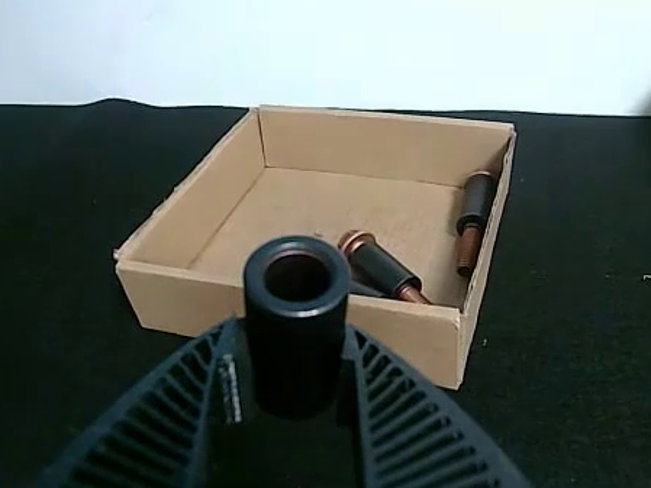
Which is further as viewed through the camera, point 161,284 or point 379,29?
point 379,29

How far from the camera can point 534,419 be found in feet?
0.836

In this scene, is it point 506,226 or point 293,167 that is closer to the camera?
point 506,226

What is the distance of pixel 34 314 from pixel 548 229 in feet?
0.885

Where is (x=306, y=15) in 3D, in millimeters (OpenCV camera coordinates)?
(-13, -156, 444)

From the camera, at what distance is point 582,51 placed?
1.377ft

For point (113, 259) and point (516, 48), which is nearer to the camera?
point (113, 259)

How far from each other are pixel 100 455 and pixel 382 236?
0.273 metres

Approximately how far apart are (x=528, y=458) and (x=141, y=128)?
36.2 centimetres

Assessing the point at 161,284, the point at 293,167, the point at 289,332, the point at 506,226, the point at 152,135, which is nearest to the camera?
the point at 289,332

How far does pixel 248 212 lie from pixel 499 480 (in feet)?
1.000

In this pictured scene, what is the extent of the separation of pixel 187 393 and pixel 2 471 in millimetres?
198

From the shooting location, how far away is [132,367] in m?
0.298

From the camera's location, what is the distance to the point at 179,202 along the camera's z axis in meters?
0.326

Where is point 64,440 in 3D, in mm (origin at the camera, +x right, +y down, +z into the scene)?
(-107, 81, 270)

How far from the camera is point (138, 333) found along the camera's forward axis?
31.5cm

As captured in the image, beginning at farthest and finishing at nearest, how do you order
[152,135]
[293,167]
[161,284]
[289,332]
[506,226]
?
[152,135] > [293,167] > [506,226] > [161,284] > [289,332]

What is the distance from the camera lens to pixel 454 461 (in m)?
0.092

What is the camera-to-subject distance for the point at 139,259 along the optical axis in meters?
0.300

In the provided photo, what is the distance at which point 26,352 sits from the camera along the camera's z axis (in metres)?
0.312

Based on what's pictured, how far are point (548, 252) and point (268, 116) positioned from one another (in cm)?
18.0

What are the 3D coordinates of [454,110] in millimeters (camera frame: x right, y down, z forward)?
(92, -95, 464)

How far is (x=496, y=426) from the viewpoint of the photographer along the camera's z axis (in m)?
0.254
